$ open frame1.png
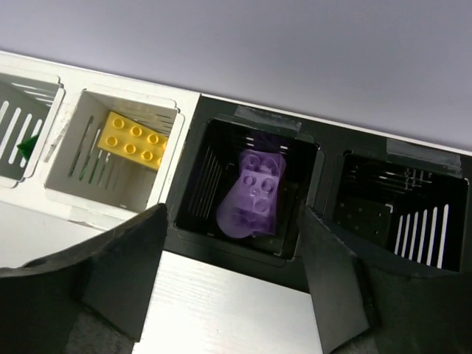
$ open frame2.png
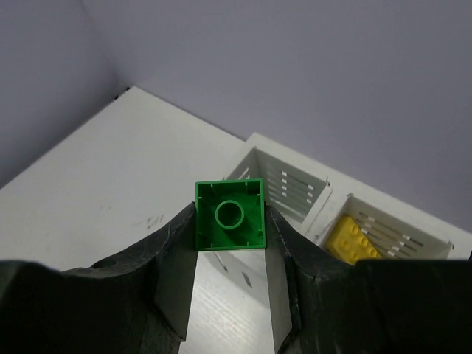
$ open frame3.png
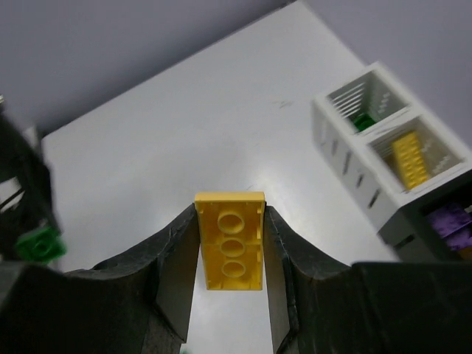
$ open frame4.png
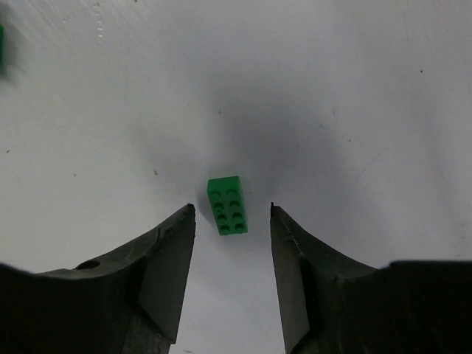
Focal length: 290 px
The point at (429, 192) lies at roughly sixteen centimetres from the camera.
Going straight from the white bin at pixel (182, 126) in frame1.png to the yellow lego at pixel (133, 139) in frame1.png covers seven centimetres.
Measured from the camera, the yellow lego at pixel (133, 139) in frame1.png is twenty-five centimetres away.
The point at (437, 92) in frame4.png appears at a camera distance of twelve centimetres.
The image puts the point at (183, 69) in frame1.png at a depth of thirty-one centimetres.
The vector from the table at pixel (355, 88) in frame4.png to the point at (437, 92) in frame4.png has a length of four centimetres.
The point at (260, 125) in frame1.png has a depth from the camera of nineteen centimetres.
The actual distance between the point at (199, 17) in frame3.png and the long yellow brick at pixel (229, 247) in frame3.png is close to sixty-six centimetres.
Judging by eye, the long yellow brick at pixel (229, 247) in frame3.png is fifteen centimetres from the camera.
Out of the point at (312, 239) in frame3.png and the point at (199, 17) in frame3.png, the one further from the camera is the point at (199, 17) in frame3.png.
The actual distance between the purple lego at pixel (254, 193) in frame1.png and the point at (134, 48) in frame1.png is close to twenty-one centimetres.
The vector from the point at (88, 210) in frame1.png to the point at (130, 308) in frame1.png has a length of eleven centimetres.
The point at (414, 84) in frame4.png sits twelve centimetres from the camera.
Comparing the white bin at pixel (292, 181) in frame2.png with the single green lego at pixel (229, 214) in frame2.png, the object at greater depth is the white bin.
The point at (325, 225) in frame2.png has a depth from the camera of twenty-one centimetres.
